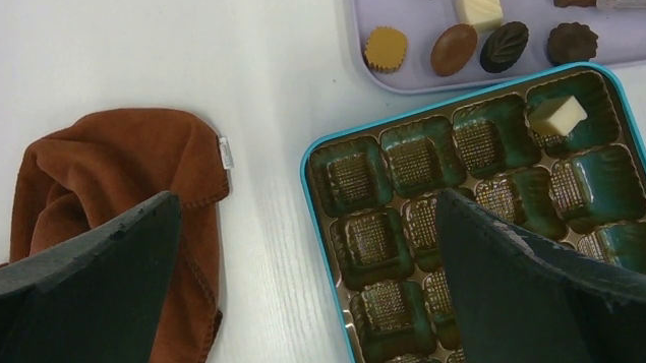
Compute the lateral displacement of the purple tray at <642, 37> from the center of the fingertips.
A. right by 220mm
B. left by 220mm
A

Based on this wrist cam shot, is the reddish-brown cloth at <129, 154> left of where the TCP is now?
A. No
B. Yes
B

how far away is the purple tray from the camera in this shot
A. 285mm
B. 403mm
A

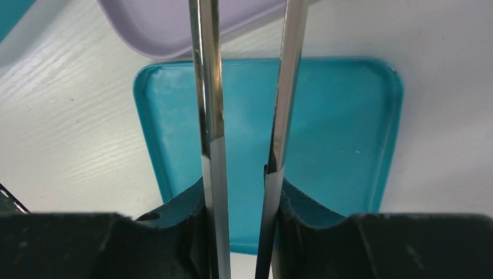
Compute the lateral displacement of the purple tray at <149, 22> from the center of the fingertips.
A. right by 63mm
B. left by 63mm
B

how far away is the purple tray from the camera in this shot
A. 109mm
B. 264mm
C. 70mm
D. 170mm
D

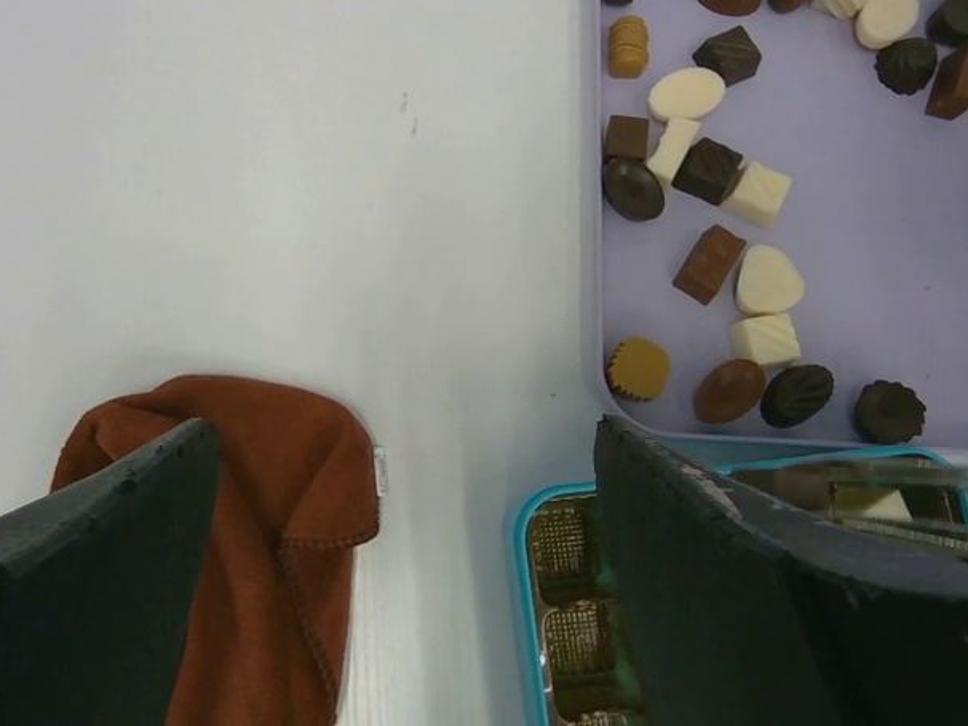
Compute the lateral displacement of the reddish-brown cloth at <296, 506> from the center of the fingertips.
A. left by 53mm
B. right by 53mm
A

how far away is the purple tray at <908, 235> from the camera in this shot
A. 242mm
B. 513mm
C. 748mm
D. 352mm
D

